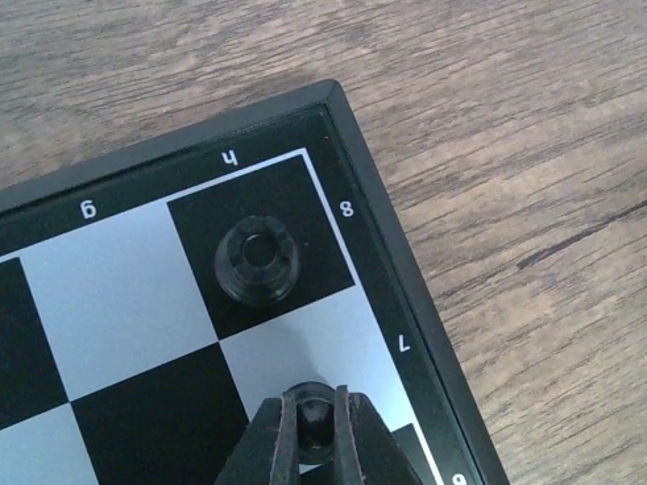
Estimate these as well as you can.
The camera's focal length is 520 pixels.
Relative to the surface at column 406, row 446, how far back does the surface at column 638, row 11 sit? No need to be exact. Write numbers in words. Four centimetres
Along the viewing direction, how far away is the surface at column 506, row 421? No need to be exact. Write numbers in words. Thirteen centimetres
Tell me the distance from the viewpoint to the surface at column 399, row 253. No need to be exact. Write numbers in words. Twelve centimetres
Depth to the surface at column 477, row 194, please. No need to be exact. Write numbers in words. Fourteen centimetres
